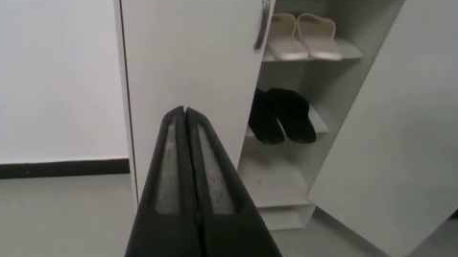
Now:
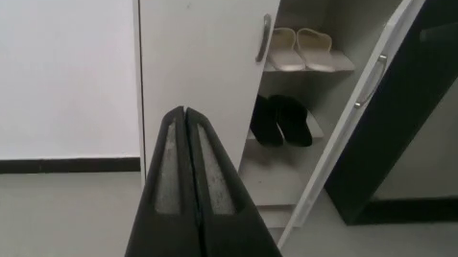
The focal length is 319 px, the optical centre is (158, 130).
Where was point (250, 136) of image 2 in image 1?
[248, 133]
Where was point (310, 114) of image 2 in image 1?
[312, 108]
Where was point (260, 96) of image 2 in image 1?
[259, 89]
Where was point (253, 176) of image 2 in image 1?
[252, 176]
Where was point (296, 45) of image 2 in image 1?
[296, 32]
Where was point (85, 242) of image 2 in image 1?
[74, 251]
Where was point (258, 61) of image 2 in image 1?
[257, 49]
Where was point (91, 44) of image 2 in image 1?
[73, 37]
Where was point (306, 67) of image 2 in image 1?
[309, 55]
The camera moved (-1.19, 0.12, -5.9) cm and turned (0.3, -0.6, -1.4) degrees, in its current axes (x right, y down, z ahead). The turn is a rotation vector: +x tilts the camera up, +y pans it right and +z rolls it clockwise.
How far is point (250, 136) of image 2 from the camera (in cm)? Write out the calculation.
In image 1: (248, 133)
Lens distortion: small
Without the rotation = (248, 133) rotated by (-0.3, 0.6, 1.4) degrees = (252, 137)
Parallax in x = 252 - 250 = 2 px, too small to triangulate
Depth ≈ 71.6 cm
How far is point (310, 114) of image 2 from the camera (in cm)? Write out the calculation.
In image 1: (312, 108)
Lens distortion: small
Without the rotation = (312, 108) rotated by (-0.3, 0.6, 1.4) degrees = (317, 113)
Parallax in x = 317 - 310 = 7 px, too small to triangulate
Depth ≈ 77.0 cm
